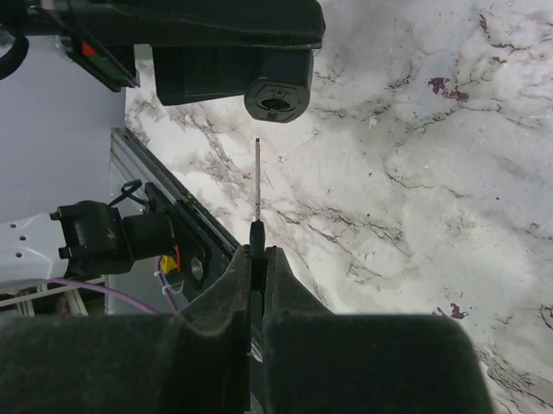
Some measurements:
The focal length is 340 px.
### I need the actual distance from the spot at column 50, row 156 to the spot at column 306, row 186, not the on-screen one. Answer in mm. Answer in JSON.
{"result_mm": 554}

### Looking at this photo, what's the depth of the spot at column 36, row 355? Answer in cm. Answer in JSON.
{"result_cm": 3.1}

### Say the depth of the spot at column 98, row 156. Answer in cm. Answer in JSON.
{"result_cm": 66.5}

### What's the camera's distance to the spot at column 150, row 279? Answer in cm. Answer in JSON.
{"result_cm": 58.7}

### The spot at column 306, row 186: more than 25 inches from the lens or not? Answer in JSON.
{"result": false}

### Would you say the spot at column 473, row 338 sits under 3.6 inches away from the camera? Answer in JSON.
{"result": false}

